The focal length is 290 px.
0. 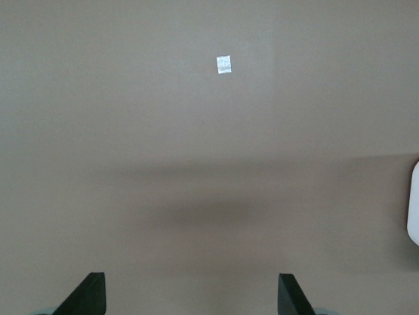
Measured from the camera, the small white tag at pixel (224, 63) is 21.0 inches away.
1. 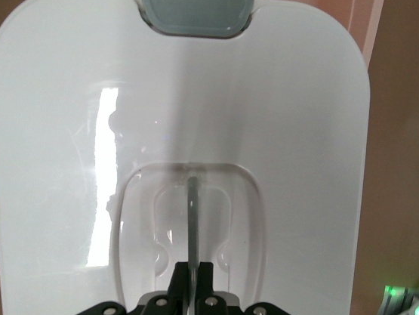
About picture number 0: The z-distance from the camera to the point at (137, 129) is 22.0 inches.
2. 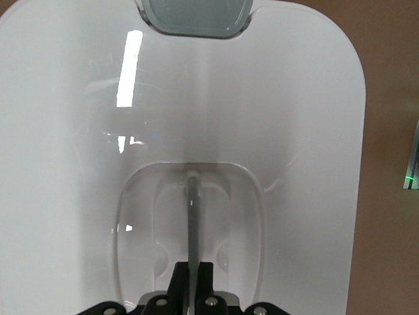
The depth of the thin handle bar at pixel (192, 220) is 6.6 inches.
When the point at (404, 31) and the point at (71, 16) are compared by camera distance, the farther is the point at (404, 31).
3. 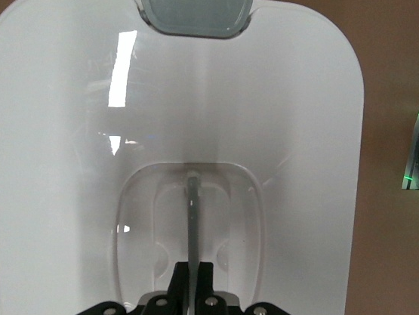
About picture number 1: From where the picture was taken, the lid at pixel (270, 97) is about 7.6 inches away.
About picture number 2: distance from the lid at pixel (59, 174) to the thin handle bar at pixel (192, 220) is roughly 3.4 inches
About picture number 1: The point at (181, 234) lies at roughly 7.7 inches from the camera.
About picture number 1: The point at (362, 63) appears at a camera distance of 7.6 inches.
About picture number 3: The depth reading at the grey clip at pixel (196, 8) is 6.8 inches.
